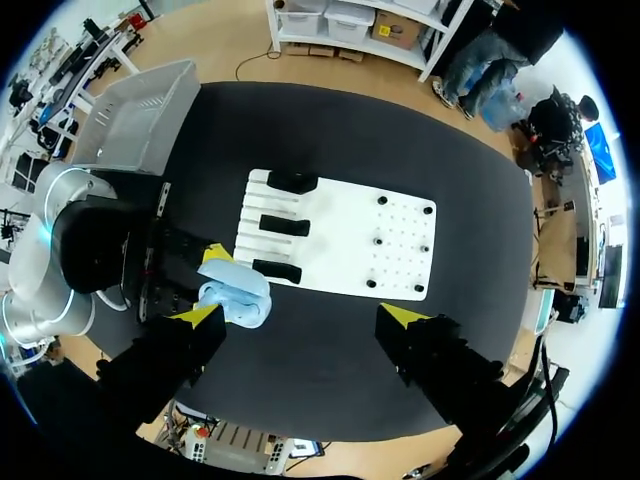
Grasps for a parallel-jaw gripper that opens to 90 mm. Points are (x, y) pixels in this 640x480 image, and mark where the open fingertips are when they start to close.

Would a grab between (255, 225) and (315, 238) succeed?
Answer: Yes

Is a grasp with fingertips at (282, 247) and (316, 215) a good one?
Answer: Yes

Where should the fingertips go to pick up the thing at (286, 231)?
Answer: [[282, 242], [288, 212]]

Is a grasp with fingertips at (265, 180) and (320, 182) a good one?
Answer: Yes

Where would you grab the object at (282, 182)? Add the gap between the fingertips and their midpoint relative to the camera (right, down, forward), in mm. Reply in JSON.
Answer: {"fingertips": [[290, 202], [295, 170]], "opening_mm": 47, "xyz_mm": [-21, -66, 289]}

